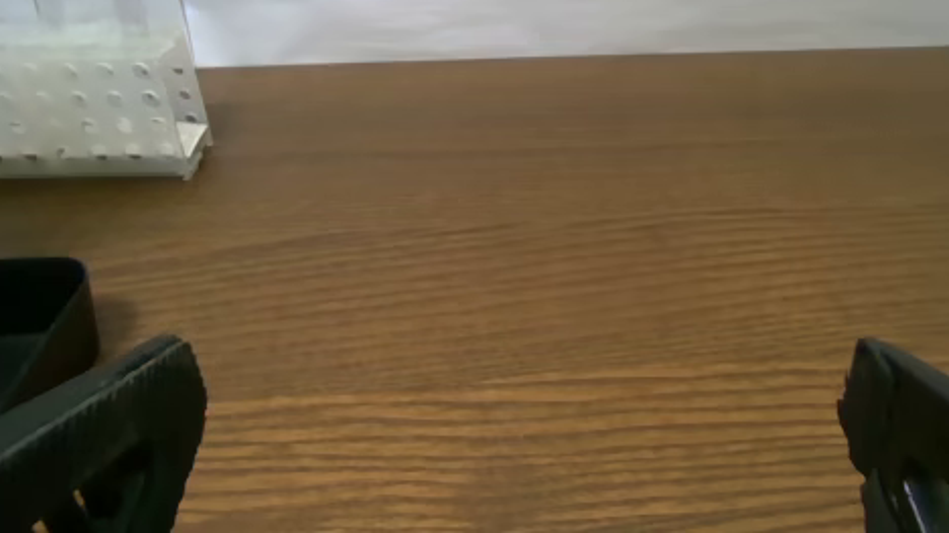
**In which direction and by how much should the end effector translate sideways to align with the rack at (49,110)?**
12.6 inches to the left

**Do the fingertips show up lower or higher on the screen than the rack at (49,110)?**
lower

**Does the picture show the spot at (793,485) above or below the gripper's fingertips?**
below

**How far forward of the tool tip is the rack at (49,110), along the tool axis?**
11.1 inches

